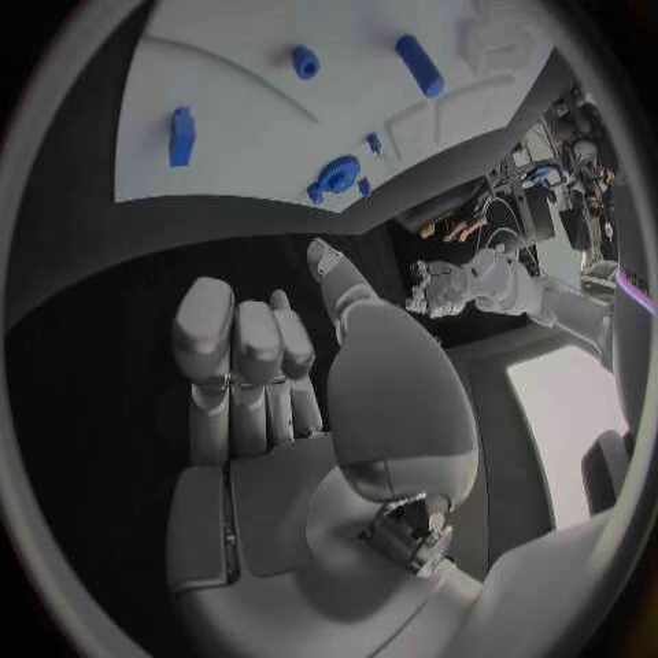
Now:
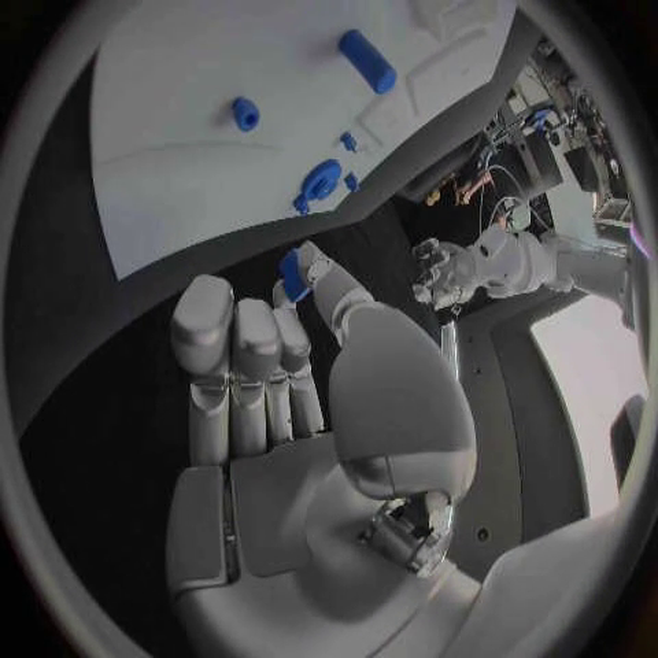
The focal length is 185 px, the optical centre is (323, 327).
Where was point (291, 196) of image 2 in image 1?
[307, 181]
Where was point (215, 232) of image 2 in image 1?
[228, 190]
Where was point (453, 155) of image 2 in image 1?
[454, 193]
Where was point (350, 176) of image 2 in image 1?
[364, 180]
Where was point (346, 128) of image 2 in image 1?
[375, 128]
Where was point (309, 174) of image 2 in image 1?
[329, 164]
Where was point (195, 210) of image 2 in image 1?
[217, 153]
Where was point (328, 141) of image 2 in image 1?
[356, 136]
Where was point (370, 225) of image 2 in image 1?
[365, 243]
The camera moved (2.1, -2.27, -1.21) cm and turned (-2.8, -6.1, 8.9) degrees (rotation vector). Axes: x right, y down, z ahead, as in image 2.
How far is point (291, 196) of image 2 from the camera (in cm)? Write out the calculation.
Same point in image 1: (307, 181)
Lens distortion: too large to triangulate
Estimated depth ≈ 22.6 cm
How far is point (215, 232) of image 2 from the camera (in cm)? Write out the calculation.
Same point in image 1: (228, 190)
Lens distortion: too large to triangulate
Estimated depth ≈ 17.8 cm
